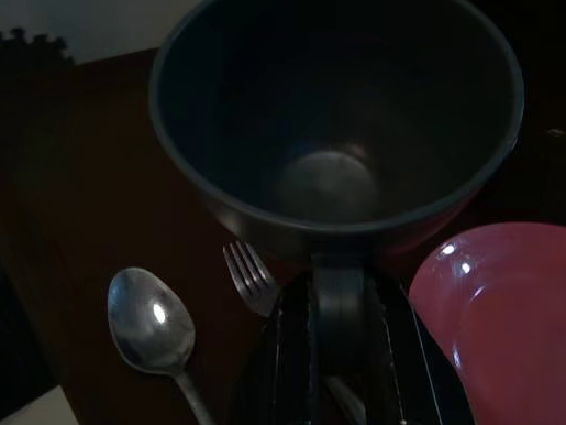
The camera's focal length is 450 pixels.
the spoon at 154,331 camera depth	27.9 cm
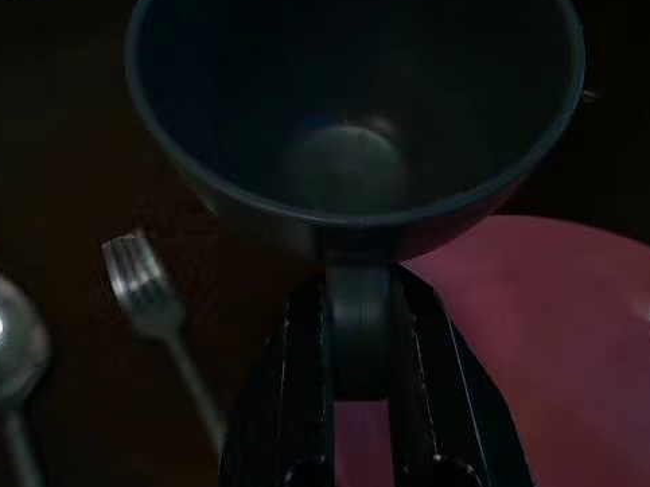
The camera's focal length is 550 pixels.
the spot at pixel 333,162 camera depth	15.9 cm
